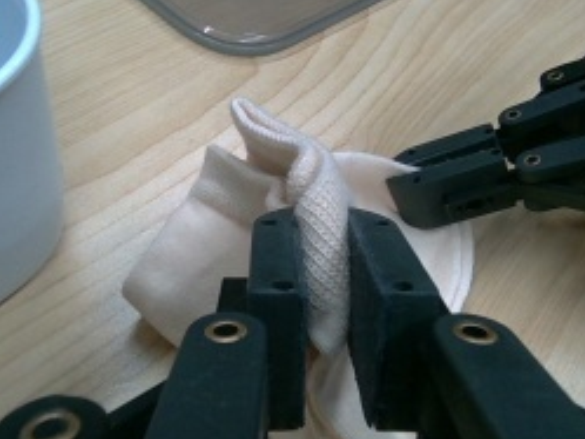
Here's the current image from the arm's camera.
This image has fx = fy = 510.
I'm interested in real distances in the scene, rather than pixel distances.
Straight-line distance, the point at (57, 325) to the point at (372, 395): 10.7 cm.
The distance from the camera to the point at (271, 233) is 9.4 cm.
The depth gap between the point at (238, 315) and the farther point at (57, 325) is 7.6 cm.
The camera sees the point at (372, 395) at a depth of 7.8 cm.
Of the point at (449, 412) and the point at (351, 29), the one nearer the lens is the point at (449, 412).
distance from the point at (351, 29) to the point at (238, 315) is roughly 23.0 cm
The range from the camera to the point at (407, 48) is 26.9 cm.
